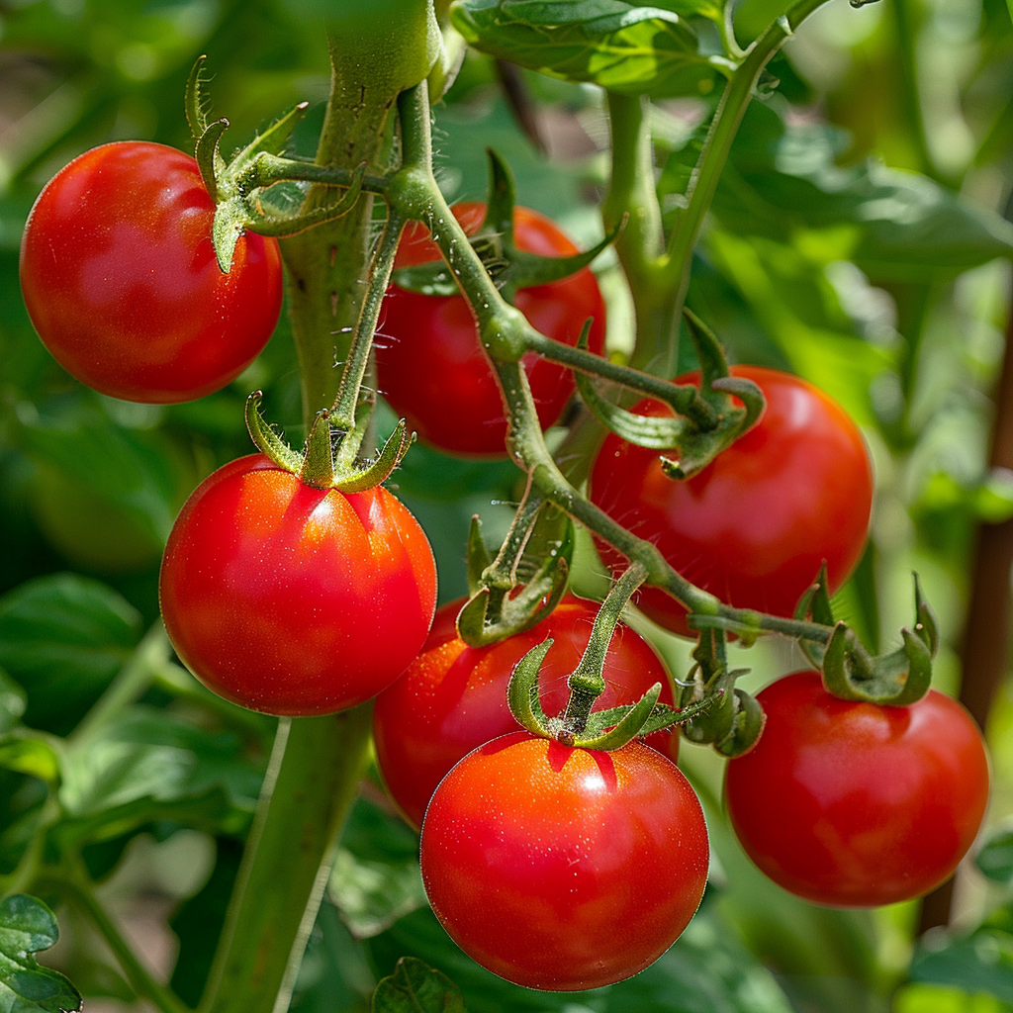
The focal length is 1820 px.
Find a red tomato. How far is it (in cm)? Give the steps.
Location: (476, 694)
Endpoints: (376, 737), (646, 643)
Span in pixels = sqrt((646 - 376)**2 + (737 - 643)**2) = 286 px
True span ~ 5.7 cm
Distance from the camera = focal length * true span / span in pixels = 1820 * 5.7 / 286 = 36.3 cm
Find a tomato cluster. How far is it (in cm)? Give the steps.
Location: (439, 696)
Endpoints: (29, 228), (893, 901)
Span in pixels = sqrt((893 - 29)**2 + (901 - 228)**2) = 1095 px
True span ~ 21.1 cm
Distance from the camera = focal length * true span / span in pixels = 1820 * 21.1 / 1095 = 35.1 cm
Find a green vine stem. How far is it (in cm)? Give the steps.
Location: (513, 380)
Endpoints: (403, 96), (736, 628)
Span in pixels = sqrt((736 - 403)**2 + (628 - 96)**2) = 628 px
True span ~ 12.0 cm
Distance from the camera = focal length * true span / span in pixels = 1820 * 12.0 / 628 = 34.8 cm
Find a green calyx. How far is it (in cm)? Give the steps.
Location: (501, 249)
Endpoints: (393, 273), (624, 221)
Span in pixels = sqrt((624 - 393)**2 + (273 - 221)**2) = 237 px
True span ~ 5.1 cm
Distance from the camera = focal length * true span / span in pixels = 1820 * 5.1 / 237 = 39.2 cm
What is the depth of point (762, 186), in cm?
54.7
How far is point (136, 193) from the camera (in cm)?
34.4
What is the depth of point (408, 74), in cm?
34.8
